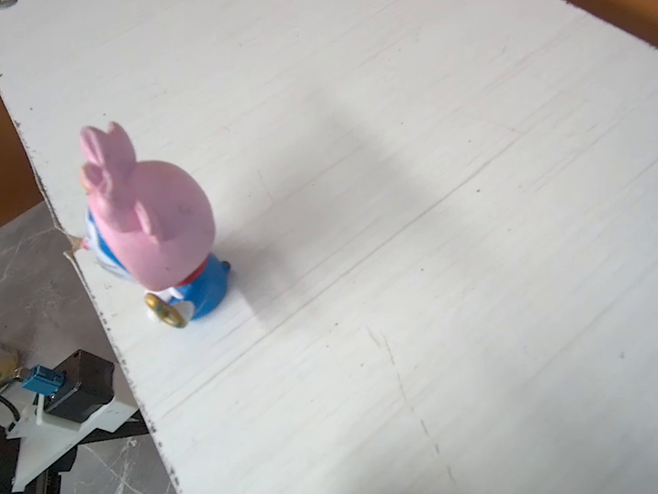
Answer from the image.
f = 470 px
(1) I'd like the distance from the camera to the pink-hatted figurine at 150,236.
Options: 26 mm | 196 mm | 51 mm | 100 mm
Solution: 100 mm
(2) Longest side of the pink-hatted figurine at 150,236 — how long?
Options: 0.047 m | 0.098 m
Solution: 0.047 m
